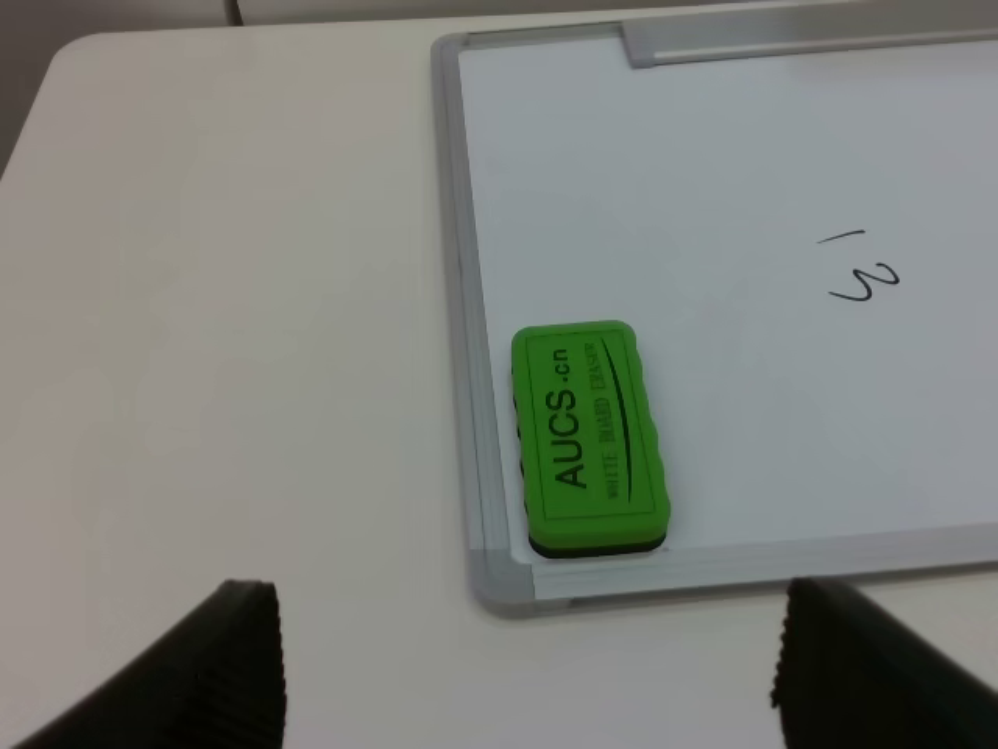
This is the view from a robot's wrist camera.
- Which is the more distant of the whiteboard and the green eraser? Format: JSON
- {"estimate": "whiteboard"}
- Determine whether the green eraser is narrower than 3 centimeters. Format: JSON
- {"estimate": false}
